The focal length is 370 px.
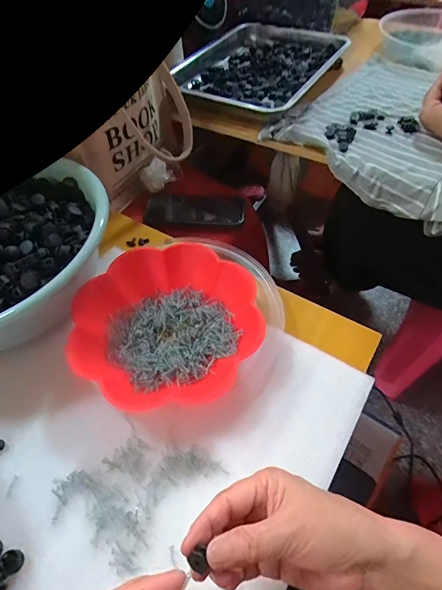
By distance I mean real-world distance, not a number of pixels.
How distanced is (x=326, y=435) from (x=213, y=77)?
2.271 ft

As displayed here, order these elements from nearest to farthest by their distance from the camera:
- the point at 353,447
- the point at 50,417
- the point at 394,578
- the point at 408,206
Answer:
the point at 394,578, the point at 50,417, the point at 408,206, the point at 353,447

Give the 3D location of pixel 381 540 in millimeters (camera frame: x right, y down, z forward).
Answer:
(111, 169, 257)

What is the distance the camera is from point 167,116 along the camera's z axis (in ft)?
2.243

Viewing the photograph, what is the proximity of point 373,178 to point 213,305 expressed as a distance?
0.317 meters

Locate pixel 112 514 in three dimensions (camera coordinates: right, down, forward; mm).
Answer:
(-99, 200, 338)

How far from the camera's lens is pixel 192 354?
16.14 inches

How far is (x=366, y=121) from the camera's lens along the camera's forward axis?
0.611 meters

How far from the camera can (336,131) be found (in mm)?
603

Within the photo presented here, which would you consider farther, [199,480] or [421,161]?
[421,161]

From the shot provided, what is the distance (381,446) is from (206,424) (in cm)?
42.2

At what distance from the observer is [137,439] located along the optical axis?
0.377m

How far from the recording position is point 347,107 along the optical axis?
649 mm

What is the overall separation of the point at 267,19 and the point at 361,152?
0.492 m

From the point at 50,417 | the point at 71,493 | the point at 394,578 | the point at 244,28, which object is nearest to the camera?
the point at 394,578

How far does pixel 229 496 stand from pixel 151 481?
112mm

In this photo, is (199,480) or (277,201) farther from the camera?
(277,201)

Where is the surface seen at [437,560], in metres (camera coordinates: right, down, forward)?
(0.149, 0.182, 0.254)

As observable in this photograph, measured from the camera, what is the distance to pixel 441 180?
0.523m

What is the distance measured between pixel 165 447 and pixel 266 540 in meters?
0.152

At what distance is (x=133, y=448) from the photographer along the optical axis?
0.372 metres

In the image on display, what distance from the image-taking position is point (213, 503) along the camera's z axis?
0.878 feet

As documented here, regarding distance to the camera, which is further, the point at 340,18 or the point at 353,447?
the point at 340,18
